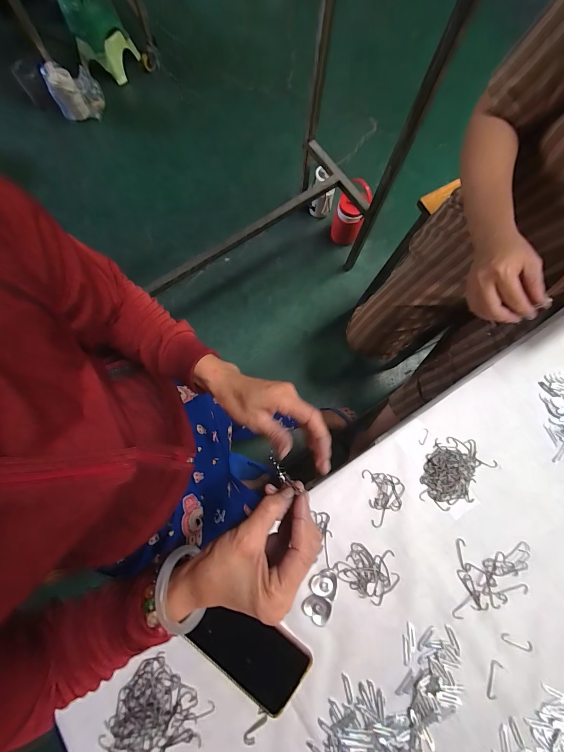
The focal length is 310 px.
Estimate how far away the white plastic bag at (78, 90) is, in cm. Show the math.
Edges: (48, 61), (85, 120)
Actual size ~ 27.9 cm
Size in pixels = sqrt((85 - 48)**2 + (120 - 61)**2) = 70 px
Distance from the camera = focal length * actual size / size in pixels = 310 * 27.9 / 70 = 123.6 cm
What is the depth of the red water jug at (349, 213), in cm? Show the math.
Edges: (363, 179), (336, 245)
Actual size ~ 30.8 cm
Size in pixels = sqrt((363 - 336)**2 + (245 - 179)**2) = 71 px
Distance from the camera = focal length * actual size / size in pixels = 310 * 30.8 / 71 = 134.5 cm
